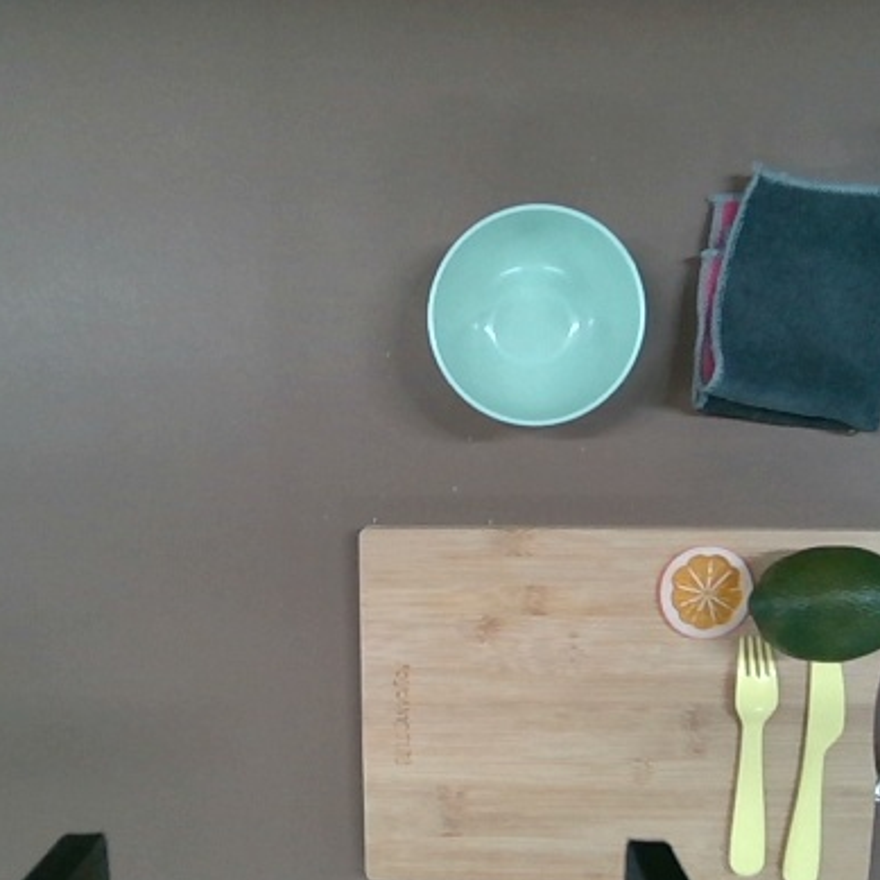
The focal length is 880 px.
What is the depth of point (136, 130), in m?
0.538
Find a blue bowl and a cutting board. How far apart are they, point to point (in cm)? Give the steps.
Blue bowl: at (535, 302), depth ≈ 52.8 cm
Cutting board: at (546, 729), depth ≈ 56.6 cm
Offset in the image plane ≈ 26.6 cm
Depth offset = 56.6 - 52.8 = 3.8 cm
Distance = sqrt(offset in the image plane^2 + depth offset^2) = sqrt(26.6^2 + 3.8^2) = 26.9 cm
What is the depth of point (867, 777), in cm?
56.0
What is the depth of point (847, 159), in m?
0.516
